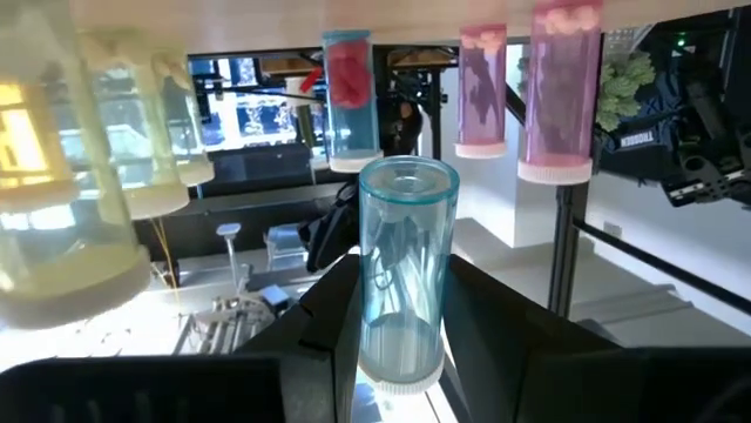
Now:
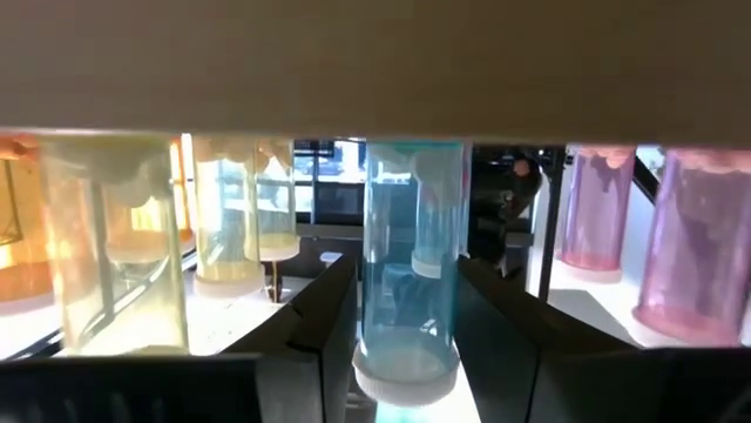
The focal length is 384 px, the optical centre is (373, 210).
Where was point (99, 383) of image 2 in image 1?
on the gripper
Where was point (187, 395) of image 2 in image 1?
on the gripper
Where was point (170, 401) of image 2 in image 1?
on the gripper
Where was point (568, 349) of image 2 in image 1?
on the gripper
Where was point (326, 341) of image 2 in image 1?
on the gripper
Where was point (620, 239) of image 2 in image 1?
[502, 117]
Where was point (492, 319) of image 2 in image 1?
on the gripper
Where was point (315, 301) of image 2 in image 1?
on the gripper
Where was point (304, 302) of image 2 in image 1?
on the gripper
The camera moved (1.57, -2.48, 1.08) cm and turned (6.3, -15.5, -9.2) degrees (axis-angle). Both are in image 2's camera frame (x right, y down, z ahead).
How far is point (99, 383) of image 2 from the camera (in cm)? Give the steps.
Match in image 1: it moves with the camera, so can't triangulate
Depth ≈ 3.5 cm
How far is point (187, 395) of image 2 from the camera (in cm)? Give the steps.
Match in image 1: it moves with the camera, so can't triangulate
Depth ≈ 3.6 cm
